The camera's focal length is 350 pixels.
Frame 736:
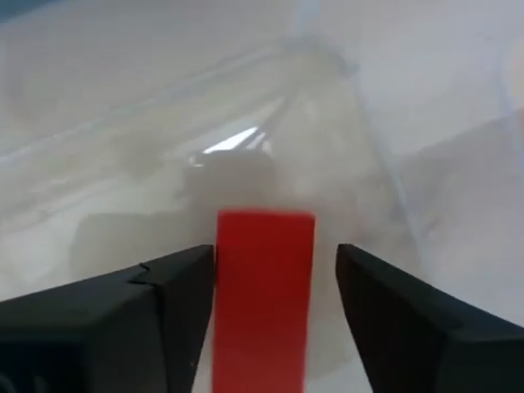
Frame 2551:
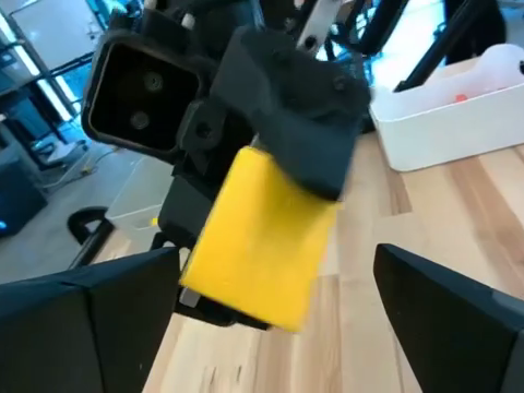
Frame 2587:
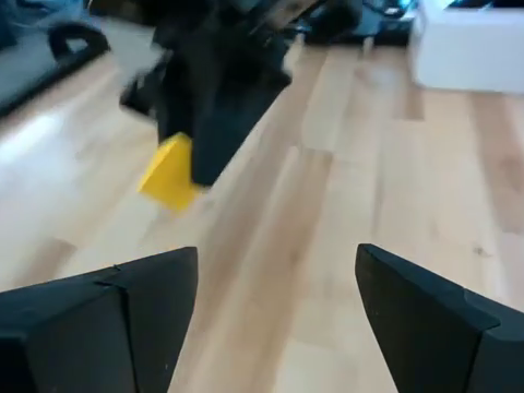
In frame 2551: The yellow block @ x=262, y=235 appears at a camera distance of 4.1 inches.
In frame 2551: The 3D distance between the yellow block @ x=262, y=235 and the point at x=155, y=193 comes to 23.0 inches.
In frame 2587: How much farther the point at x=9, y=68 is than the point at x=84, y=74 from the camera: 85.9 inches.
